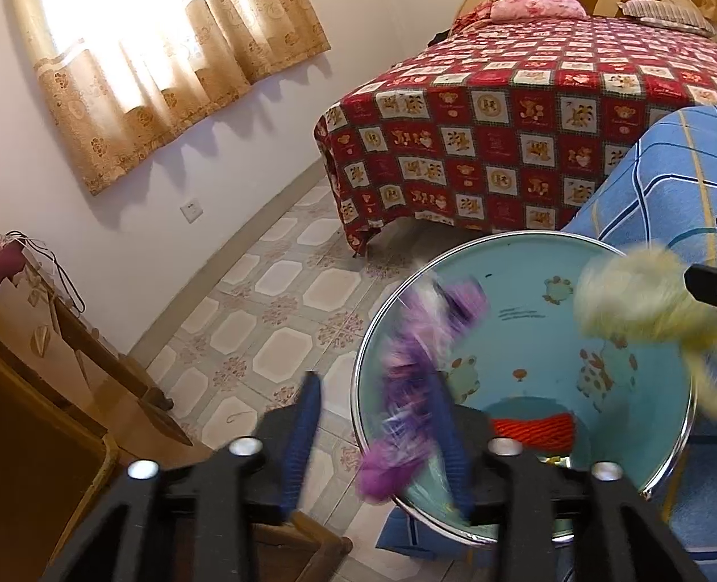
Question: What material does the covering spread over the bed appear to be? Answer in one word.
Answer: Fabric

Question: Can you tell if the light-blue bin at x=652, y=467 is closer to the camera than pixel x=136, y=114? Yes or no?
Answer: yes

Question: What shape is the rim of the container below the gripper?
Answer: Round, like a circle

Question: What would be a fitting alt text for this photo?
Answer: A gripper holds a blurry purple item over a light-blue bin in a bedroom.

